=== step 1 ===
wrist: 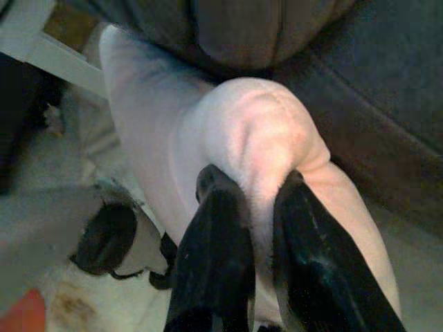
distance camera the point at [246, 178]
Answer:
8.0 cm.
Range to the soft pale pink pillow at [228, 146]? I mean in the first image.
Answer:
8.9 cm.
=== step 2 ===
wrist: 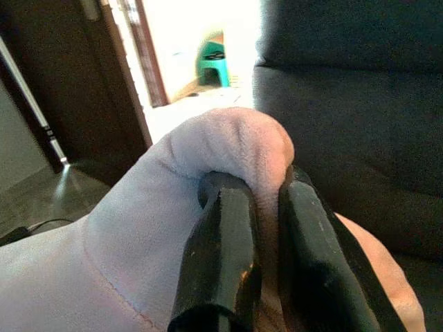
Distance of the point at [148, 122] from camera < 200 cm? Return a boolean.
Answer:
True
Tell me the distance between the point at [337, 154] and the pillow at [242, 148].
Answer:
47.6 cm.
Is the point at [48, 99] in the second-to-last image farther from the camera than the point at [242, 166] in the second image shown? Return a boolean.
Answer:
True
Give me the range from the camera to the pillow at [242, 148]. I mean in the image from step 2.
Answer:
8.3 cm.
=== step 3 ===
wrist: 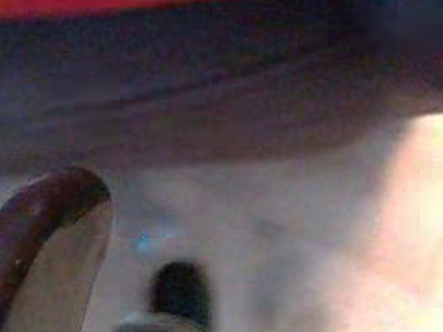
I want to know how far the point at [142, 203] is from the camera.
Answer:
61.8 cm.
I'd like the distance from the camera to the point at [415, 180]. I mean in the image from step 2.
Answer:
47.0 cm.
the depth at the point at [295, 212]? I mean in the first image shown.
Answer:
6.8 cm.
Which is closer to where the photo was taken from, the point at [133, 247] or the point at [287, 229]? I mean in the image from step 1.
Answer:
The point at [287, 229].
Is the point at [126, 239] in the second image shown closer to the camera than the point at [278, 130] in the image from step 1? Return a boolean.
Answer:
False
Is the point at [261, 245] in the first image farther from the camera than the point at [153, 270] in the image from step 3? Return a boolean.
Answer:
False
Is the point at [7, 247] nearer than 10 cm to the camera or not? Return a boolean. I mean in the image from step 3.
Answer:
True
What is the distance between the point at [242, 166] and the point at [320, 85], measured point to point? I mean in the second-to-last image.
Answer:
49.0 cm.
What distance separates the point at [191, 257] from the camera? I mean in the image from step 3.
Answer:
61.9 cm.
